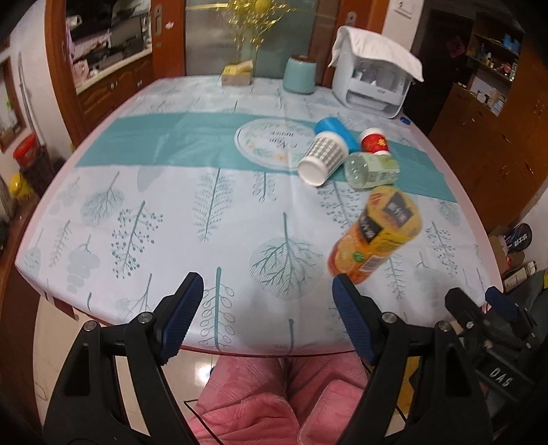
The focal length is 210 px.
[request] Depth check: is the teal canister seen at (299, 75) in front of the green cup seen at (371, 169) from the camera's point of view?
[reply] No.
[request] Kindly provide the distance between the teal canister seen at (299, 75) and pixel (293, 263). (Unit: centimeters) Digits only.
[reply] 67.7
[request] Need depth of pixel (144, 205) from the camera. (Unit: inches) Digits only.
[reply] 12.3
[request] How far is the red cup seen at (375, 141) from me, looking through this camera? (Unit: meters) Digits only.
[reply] 0.423
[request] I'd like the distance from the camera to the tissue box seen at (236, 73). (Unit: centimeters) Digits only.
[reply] 65.2
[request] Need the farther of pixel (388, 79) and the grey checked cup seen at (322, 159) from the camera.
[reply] pixel (388, 79)
